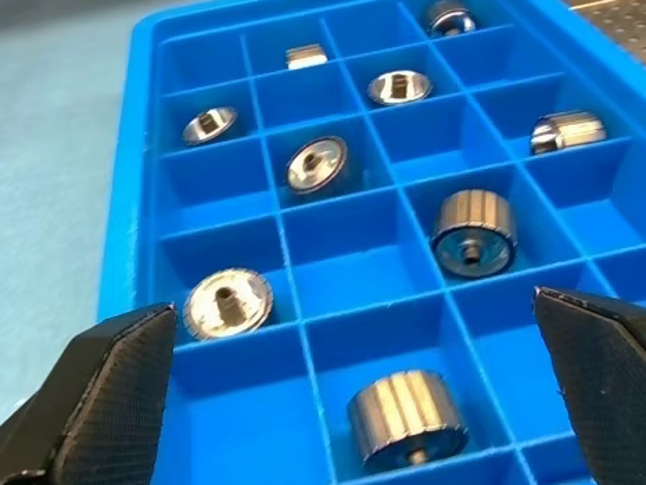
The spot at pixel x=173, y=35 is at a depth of 31 centimeters.
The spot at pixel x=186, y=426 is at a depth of 19 centimeters.
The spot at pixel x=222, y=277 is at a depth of 21 centimeters.
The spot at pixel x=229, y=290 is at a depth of 21 centimeters.
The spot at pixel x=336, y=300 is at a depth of 22 centimeters.
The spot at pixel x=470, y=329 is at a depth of 20 centimeters.
